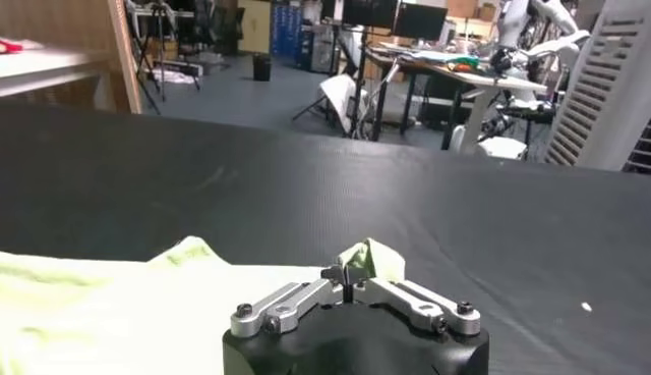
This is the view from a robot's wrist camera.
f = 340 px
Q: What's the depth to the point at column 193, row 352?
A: 17.2 cm
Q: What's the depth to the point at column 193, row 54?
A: 537.7 cm
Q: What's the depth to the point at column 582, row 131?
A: 100.9 cm
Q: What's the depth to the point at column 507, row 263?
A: 27.3 cm
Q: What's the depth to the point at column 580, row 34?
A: 201.5 cm
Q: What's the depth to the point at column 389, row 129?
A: 336.6 cm
